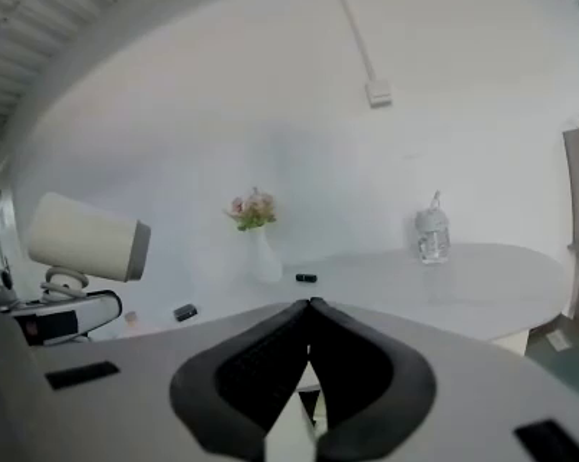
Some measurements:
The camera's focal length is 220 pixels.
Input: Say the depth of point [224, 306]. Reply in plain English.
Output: The distance between the lens and point [224, 306] is 26.0 inches.
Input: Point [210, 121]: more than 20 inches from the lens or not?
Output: yep
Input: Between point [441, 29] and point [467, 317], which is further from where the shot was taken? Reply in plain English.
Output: In this photo, of point [467, 317] and point [441, 29], the more distant one is point [441, 29].
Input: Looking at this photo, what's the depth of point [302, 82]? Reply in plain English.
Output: From the lens, point [302, 82] is about 27.3 inches away.
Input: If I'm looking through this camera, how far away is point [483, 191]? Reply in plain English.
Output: Point [483, 191] is at a depth of 26.0 inches.
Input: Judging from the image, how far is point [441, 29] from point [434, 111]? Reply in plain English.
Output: A string stretched from point [441, 29] to point [434, 111] would measure 16.0 inches.
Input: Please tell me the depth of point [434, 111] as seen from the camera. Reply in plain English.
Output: The estimated depth of point [434, 111] from the camera is 24.8 inches.
